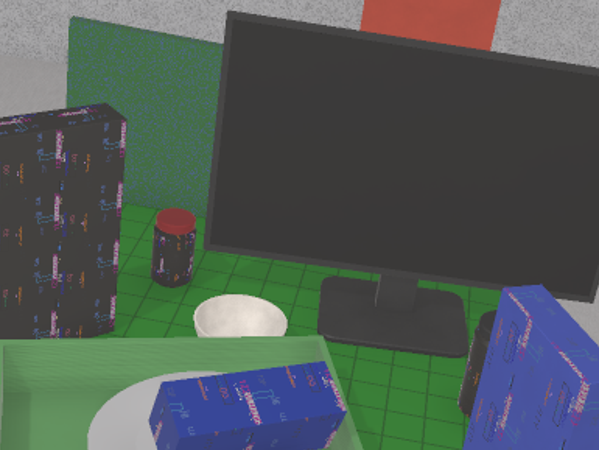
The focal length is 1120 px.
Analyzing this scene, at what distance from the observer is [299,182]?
1.55 metres

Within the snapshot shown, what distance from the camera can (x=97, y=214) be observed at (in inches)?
56.24

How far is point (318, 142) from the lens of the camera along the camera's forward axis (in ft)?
4.98

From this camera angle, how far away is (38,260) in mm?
1408

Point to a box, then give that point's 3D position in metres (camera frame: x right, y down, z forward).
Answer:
(537,435), at (0.247, 0.219, 1.152)

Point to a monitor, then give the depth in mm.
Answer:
(417, 172), 1530 mm

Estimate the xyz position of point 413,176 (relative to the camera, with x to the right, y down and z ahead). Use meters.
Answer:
(0.156, -0.066, 1.534)

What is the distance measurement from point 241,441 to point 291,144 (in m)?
0.46

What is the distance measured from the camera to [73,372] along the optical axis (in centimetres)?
140.0

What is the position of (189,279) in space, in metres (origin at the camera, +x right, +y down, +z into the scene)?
(-0.160, 0.079, 1.655)

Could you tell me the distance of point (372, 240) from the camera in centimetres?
158.6

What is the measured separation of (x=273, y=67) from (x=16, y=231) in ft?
1.26

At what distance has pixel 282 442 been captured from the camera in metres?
1.25

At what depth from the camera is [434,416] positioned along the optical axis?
1457 mm
